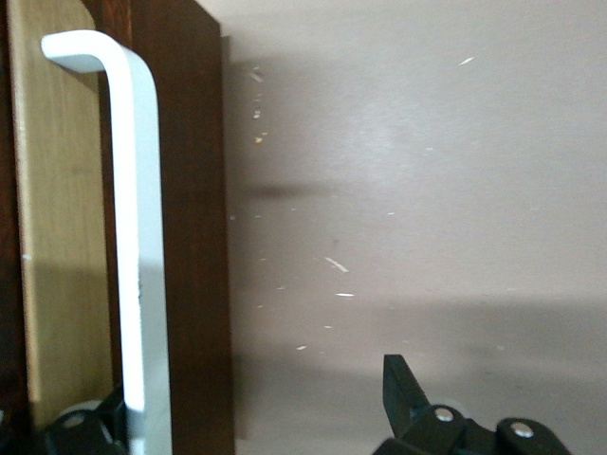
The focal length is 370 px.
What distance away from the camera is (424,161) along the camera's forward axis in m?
0.226

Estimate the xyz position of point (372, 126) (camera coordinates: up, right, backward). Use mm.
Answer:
(67, 42, -235)

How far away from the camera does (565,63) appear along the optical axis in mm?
202

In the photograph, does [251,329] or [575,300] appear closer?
[575,300]

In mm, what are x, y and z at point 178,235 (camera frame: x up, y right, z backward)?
(-2, -70, -202)

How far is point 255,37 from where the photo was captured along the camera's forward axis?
0.255 meters

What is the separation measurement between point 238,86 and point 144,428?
0.752 ft

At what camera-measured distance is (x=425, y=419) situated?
0.093m

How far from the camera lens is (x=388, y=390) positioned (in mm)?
140

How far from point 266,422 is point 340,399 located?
60 mm

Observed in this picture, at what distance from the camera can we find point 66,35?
11.3cm

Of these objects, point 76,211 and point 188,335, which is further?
point 188,335

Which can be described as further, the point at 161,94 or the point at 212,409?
the point at 212,409

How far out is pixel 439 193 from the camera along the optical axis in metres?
0.225

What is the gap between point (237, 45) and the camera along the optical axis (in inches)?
10.22

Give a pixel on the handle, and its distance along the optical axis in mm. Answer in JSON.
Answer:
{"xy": [137, 237], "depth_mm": 108}

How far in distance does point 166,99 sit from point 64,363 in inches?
5.31

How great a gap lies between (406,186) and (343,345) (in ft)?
0.372
